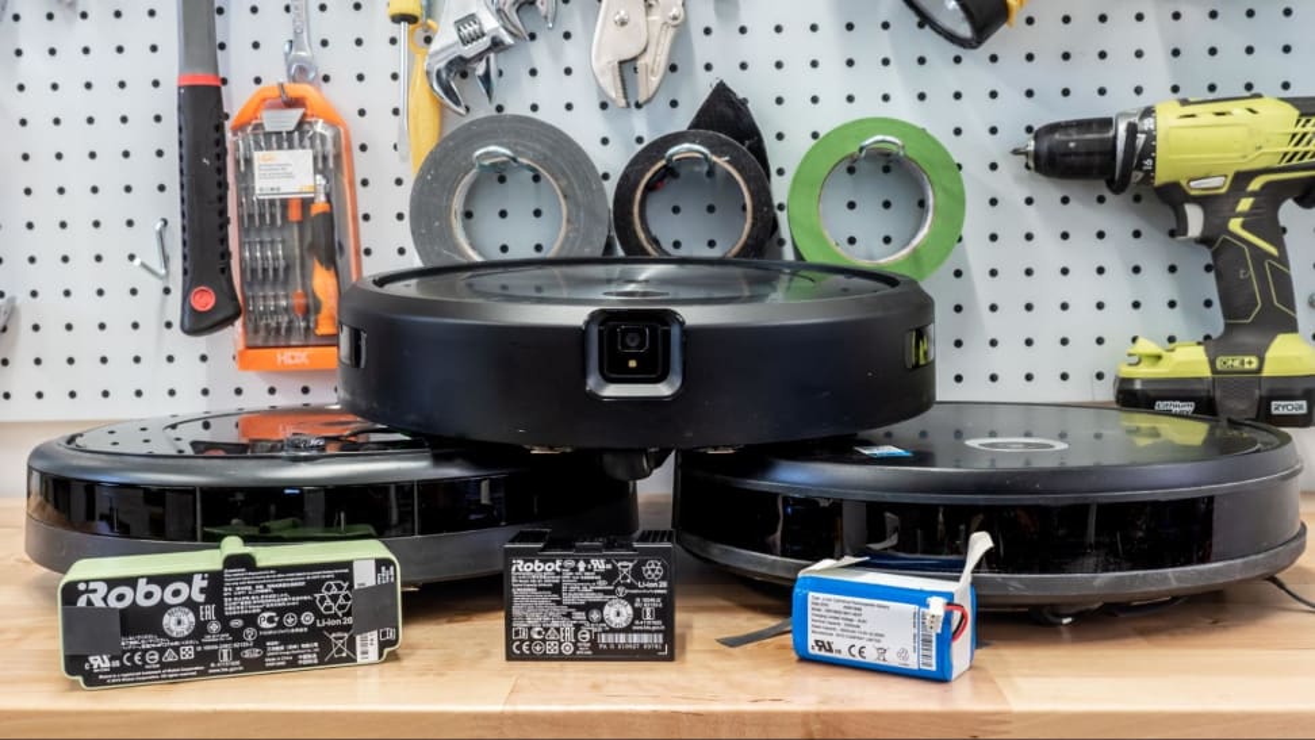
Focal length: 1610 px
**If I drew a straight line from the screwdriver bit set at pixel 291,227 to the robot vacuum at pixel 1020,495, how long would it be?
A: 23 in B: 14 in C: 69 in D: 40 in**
A

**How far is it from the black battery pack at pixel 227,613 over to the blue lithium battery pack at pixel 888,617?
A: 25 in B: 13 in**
B

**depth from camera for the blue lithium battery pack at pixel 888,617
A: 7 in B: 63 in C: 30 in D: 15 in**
C

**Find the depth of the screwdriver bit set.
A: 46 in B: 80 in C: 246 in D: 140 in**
A

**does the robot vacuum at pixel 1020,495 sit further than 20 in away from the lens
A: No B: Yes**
B

